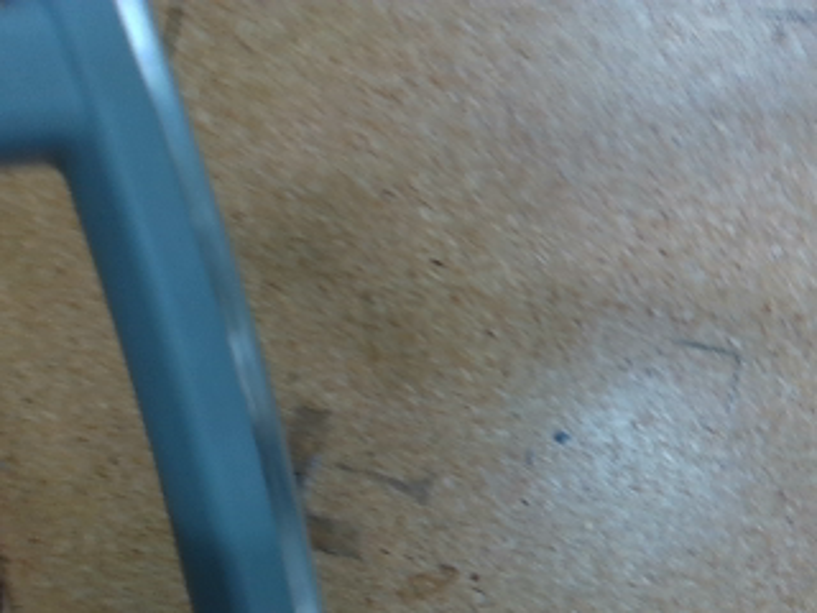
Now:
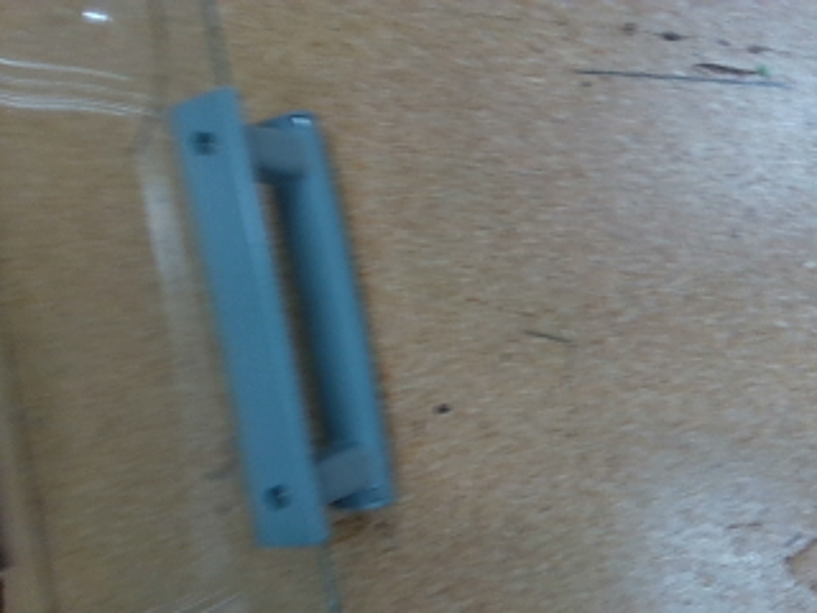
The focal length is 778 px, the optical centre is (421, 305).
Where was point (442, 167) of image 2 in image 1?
[568, 133]
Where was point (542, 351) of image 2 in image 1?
[700, 366]
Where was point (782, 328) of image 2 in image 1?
out of view
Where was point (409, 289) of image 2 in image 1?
[521, 291]
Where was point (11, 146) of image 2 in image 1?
out of view
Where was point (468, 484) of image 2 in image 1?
[599, 524]
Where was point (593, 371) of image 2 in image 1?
[767, 390]
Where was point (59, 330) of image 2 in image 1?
[29, 347]
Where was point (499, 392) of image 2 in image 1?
[641, 416]
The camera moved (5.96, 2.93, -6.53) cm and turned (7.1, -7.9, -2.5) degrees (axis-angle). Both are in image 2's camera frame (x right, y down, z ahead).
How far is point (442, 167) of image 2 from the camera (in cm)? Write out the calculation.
In image 1: (568, 133)
Lens distortion: small
Corrected for the turn = (568, 133) rotated by (-7.1, 7.9, 2.5) degrees = (684, 237)
Shift in x = 684 - 442 = 242 px
Pixels from centre = 684 - 421 = 263 px
Depth = (focal length · move right - pixels from centre · move ahead) / shift = (778 · 5.96 - 263 · (-6.53)) / 242 = (4636.88 - (-1717.39)) / 242 = 6354.27 / 242 = 26.3 cm
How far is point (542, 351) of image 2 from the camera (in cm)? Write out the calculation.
In image 1: (700, 366)
Lens distortion: small
Corrected for the turn = (700, 366) rotated by (-7.1, 7.9, 2.5) degrees = (830, 487)
Shift in x = 830 - 542 = 288 px
Pixels from centre = 830 - 421 = 409 px
Depth = (focal length · move right - pixels from centre · move ahead) / shift = (778 · 5.96 - 409 · (-6.53)) / 288 = (4636.88 - (-2670.77)) / 288 = 7307.65 / 288 = 25.4 cm
